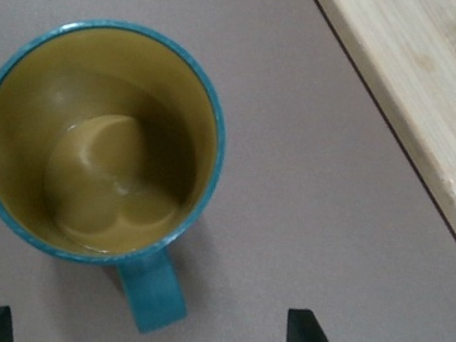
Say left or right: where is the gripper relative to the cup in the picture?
Right.
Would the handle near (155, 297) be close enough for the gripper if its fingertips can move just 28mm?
Yes.
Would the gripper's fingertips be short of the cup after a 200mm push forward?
No.
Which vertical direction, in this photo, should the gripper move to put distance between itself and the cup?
Down.
